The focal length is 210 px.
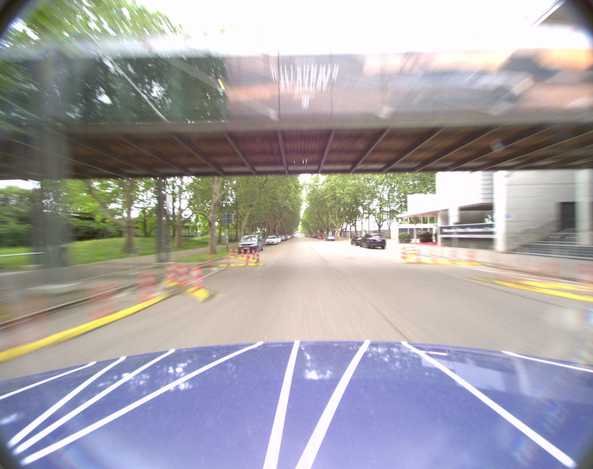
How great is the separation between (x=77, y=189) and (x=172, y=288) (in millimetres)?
20775

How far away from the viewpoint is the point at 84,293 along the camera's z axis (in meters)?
6.76

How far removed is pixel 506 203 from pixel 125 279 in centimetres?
2416

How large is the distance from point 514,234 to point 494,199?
15.0 ft

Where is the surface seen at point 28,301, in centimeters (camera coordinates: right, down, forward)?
(-783, 187, 604)

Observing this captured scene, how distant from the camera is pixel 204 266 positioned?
1248 centimetres

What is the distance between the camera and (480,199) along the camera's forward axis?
18605 mm

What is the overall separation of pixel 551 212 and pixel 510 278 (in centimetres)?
1311

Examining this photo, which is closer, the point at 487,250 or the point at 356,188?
the point at 487,250

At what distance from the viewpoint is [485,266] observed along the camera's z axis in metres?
11.3

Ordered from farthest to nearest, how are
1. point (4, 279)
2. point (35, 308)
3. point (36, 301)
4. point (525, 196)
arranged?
point (525, 196) → point (4, 279) → point (36, 301) → point (35, 308)

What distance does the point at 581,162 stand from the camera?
957cm

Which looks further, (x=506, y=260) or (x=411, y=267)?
(x=506, y=260)

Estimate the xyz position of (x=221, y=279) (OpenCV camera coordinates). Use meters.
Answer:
(-3.13, 1.74, 8.57)

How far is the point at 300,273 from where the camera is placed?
8.97 meters

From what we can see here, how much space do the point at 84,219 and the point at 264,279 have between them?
4504 centimetres

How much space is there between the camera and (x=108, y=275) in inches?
389

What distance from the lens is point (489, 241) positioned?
18.3 meters

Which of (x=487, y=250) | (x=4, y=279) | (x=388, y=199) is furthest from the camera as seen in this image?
(x=388, y=199)

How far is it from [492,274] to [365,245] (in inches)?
638

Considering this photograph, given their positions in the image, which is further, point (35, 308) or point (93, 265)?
point (93, 265)

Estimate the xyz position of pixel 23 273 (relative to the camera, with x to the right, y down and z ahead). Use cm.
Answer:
(-1446, 191, 1099)

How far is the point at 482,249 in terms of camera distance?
1888 cm
